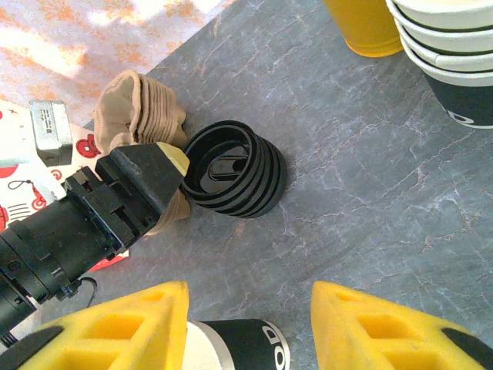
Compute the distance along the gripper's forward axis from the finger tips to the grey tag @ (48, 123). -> About 15.2 centimetres.
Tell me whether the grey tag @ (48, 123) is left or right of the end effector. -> Left.
